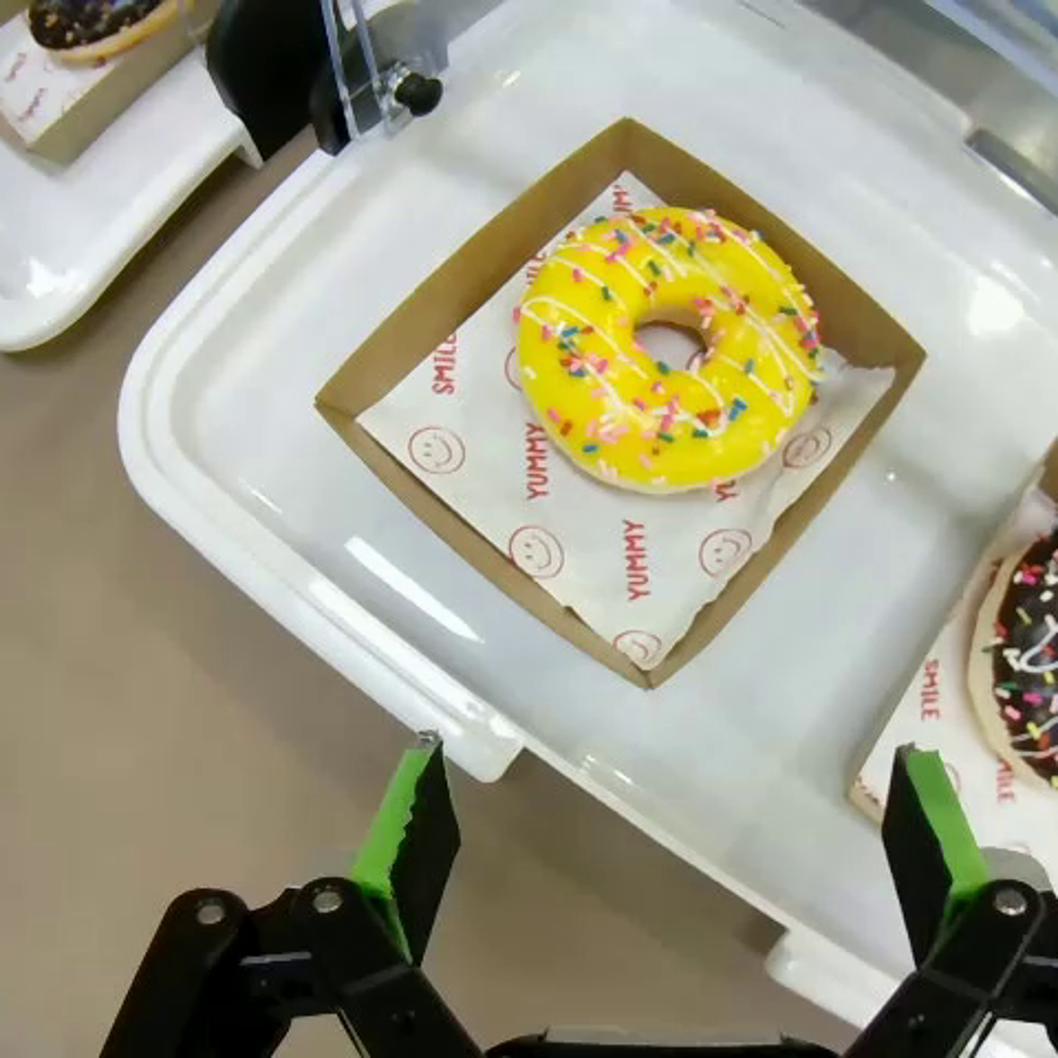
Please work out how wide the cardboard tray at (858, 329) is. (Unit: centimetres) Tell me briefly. Something like 14cm.
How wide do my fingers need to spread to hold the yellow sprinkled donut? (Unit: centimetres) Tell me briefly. Close to 9cm.
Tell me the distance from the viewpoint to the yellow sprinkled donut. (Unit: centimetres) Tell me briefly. Somewhere near 22cm.
